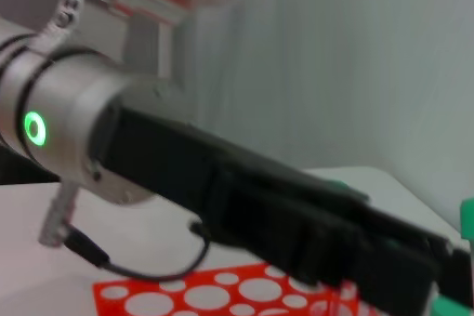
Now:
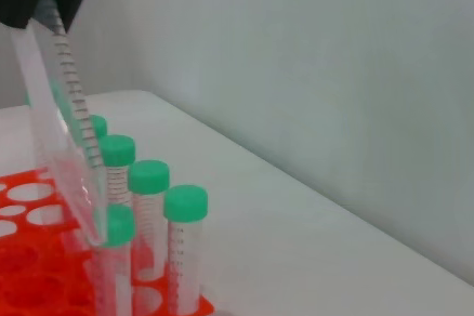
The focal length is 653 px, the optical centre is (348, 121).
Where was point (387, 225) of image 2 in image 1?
out of view
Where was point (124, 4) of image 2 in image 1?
[377, 86]
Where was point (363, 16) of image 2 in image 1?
out of view
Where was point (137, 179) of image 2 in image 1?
[442, 313]
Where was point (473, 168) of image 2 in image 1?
out of view
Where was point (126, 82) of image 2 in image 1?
[363, 157]
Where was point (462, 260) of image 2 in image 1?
out of view
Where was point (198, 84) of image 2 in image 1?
[441, 178]
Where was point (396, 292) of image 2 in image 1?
out of view
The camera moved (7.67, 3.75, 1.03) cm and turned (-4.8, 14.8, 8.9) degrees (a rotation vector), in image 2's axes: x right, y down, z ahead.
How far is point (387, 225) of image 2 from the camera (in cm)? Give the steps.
In image 1: out of view, so can't triangulate
Estimated depth ≈ 50.4 cm
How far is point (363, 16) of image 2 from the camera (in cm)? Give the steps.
In image 1: out of view, so can't triangulate
Estimated depth ≈ 48.5 cm
